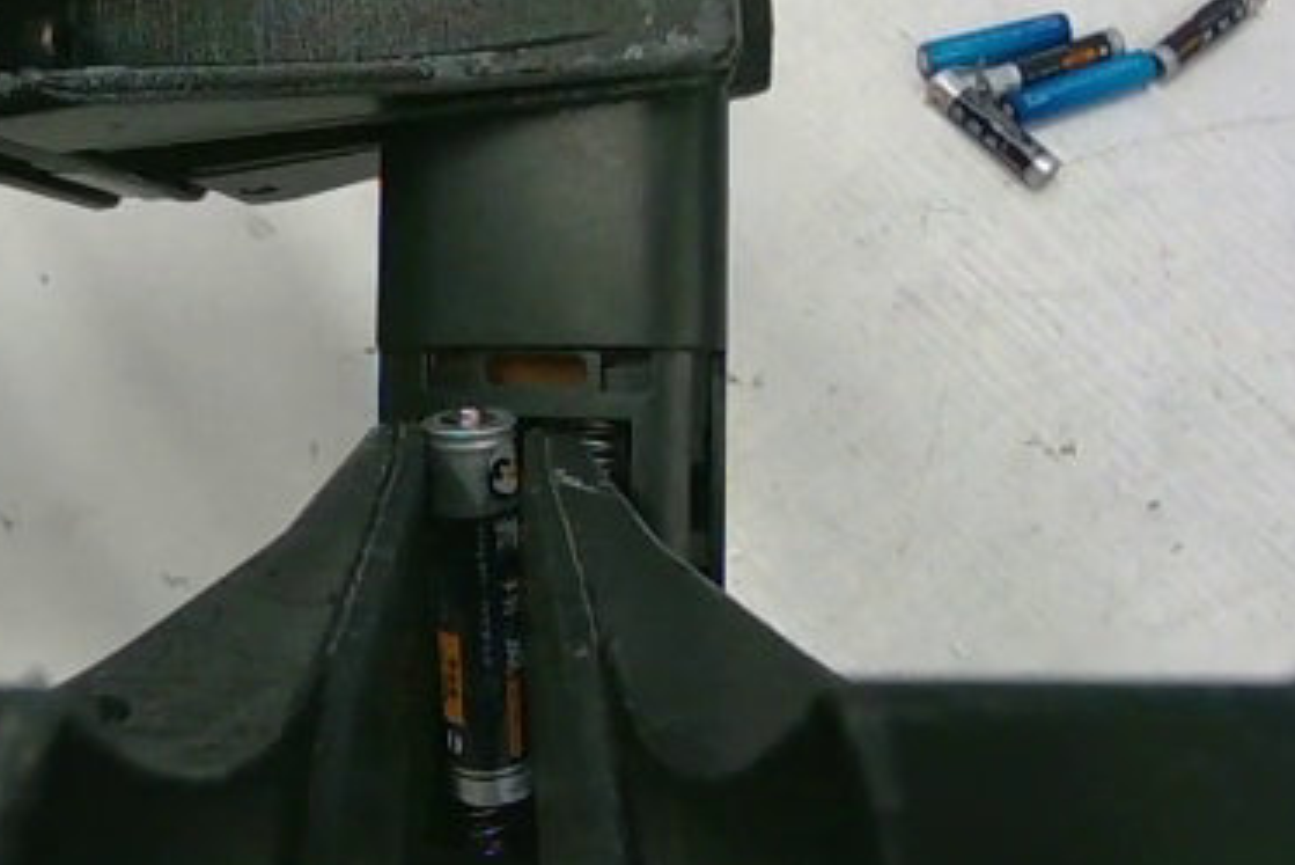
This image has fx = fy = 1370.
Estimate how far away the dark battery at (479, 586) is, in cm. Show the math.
Actual size ≈ 4.2 cm
Endpoints: (467, 411), (496, 813)
Apparent size = √((496 − 467)² + (813 − 411)²) = 403 px
Distance from the camera = focal length × actual size ÷ apparent size = 1370 × 4.2 ÷ 403 = 14.3 cm
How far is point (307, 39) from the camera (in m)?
0.15
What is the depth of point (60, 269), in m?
0.40
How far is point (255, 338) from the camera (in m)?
0.38
